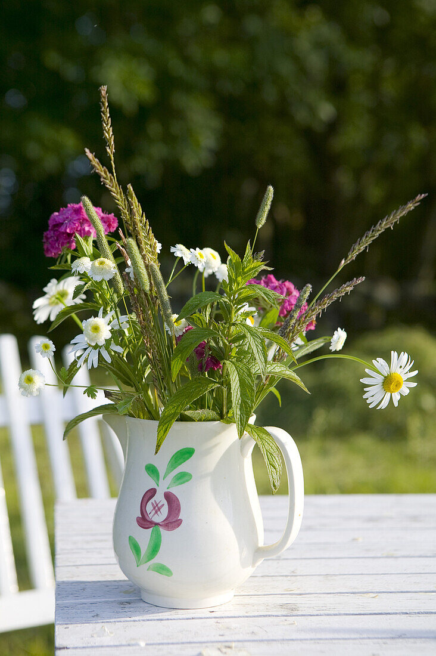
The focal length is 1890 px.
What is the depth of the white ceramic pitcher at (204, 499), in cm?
180.1
